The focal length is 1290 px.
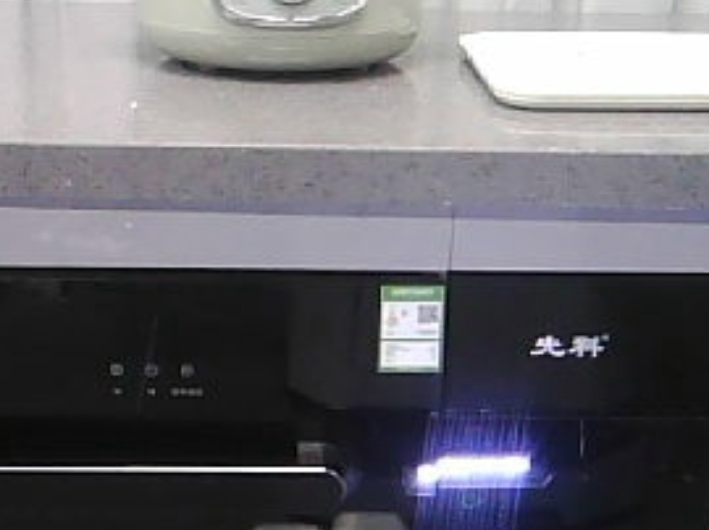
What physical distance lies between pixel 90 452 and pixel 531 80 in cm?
43.2

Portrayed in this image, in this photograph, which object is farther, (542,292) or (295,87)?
(295,87)

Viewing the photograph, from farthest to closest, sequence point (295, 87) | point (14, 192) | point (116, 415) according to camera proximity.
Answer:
point (295, 87) → point (116, 415) → point (14, 192)

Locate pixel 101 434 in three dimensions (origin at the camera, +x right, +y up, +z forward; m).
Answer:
(-0.179, -0.120, 0.912)

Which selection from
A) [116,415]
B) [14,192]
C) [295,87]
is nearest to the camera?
[14,192]

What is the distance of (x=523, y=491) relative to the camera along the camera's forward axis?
0.944 meters

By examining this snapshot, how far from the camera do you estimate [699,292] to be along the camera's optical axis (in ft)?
2.948

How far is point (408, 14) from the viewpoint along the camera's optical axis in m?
1.068

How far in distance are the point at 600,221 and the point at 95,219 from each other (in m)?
0.335

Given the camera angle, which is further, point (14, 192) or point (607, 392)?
point (607, 392)

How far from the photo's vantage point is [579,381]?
0.917 m

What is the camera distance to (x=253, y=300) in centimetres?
88.6

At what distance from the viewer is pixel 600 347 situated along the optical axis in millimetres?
909

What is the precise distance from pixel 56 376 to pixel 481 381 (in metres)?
0.296

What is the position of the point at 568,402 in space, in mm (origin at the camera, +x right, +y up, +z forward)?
(150, -97, 922)

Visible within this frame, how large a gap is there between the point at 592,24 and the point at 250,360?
633 millimetres

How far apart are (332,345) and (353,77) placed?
26.1cm

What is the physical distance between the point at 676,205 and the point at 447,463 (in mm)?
241

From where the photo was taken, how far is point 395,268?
883mm

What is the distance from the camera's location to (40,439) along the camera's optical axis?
35.80 inches

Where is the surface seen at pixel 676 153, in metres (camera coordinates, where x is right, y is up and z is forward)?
(0.207, 0.072, 0.851)

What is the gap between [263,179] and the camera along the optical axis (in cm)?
84.8
